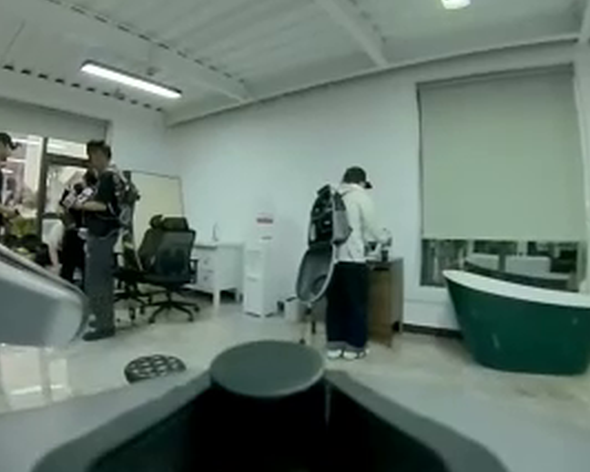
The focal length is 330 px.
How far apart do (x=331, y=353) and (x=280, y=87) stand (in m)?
3.074

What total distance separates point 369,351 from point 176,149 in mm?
4257

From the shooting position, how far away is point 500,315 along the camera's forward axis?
7.126 ft

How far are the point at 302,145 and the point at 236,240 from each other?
5.110ft

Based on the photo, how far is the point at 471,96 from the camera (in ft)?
9.716

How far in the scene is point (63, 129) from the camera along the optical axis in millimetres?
3930

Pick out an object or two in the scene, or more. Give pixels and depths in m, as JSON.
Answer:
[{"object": "dark green bathtub", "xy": [524, 313], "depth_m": 2.076}]

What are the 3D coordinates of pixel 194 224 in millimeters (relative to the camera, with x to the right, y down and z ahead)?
(-1527, -156, 4928)

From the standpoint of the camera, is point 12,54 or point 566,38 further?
point 12,54

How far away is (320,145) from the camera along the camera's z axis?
149.98 inches

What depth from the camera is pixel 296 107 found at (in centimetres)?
398.2

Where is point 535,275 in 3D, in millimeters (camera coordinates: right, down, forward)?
(2213, 398, 2744)

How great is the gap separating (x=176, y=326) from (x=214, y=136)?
2.855 meters

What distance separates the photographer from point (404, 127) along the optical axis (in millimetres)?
3296

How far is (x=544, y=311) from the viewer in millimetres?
2003

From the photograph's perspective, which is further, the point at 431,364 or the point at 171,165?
the point at 171,165

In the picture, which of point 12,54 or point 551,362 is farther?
point 12,54

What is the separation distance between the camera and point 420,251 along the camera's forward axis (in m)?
3.242
